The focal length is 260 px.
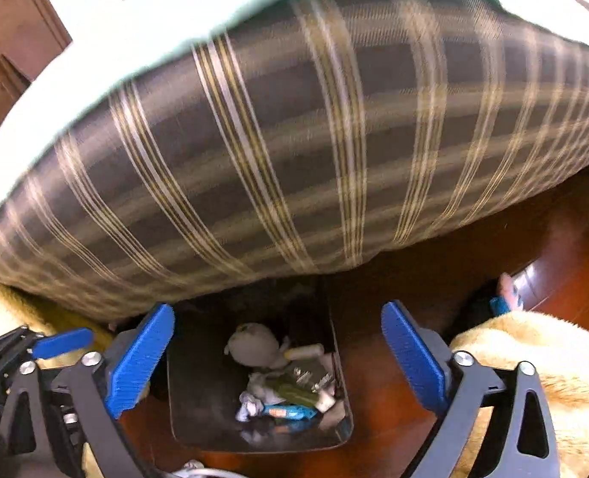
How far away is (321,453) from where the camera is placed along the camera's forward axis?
1.111 feet

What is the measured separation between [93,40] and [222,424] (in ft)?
1.416

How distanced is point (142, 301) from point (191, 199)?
0.492ft

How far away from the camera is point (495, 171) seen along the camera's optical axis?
0.140 metres

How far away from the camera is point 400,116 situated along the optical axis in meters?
0.096

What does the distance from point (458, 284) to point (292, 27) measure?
48.9 centimetres

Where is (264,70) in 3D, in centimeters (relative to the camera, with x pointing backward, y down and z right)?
(-7.8, -5.9, -0.9)

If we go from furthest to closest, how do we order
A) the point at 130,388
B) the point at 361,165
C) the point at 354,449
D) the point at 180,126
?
the point at 354,449, the point at 361,165, the point at 180,126, the point at 130,388

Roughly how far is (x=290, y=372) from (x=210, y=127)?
40.7 cm

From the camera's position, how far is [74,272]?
0.142m

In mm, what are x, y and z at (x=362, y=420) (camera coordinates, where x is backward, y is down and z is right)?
(-354, 302, 119)

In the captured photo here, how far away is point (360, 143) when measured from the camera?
0.104 m

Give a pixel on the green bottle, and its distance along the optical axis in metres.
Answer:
(297, 391), 0.371 metres

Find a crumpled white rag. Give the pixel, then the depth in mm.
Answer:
(257, 397), 380 mm

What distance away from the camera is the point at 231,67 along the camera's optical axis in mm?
76

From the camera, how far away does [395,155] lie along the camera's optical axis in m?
0.113

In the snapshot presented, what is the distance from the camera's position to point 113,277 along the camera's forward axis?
148 mm

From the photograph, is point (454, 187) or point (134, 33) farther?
point (454, 187)

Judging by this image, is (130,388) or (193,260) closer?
(130,388)
